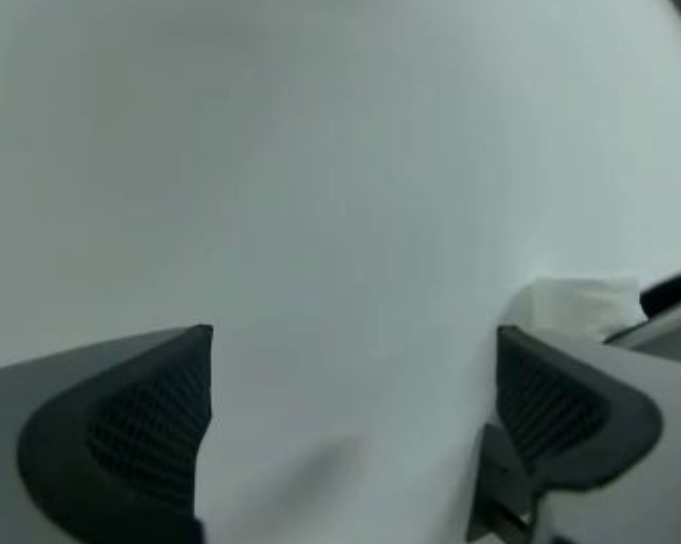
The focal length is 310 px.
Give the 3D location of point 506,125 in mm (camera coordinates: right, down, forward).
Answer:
(121, -101, 190)

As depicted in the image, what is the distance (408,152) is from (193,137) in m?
0.112

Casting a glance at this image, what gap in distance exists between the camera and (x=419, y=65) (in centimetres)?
16.3

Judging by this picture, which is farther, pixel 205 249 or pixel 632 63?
pixel 632 63

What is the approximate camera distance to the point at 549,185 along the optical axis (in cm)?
20.5

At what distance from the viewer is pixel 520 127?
0.641ft

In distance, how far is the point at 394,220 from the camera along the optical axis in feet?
0.518

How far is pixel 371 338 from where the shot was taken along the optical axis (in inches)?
6.11

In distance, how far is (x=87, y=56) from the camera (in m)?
0.102

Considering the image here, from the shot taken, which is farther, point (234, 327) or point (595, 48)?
point (595, 48)

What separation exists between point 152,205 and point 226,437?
0.104m

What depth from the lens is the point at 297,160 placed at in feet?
0.459

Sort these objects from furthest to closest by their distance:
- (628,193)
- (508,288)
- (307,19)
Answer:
(628,193), (508,288), (307,19)

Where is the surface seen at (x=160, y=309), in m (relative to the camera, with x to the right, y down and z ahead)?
(-0.073, 0.018, 0.124)

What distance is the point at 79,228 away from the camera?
11.0 centimetres

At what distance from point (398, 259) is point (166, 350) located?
0.378 feet

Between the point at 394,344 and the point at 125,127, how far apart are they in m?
0.162

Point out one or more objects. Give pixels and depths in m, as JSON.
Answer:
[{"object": "plain white wall", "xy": [212, 27], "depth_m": 0.120}]
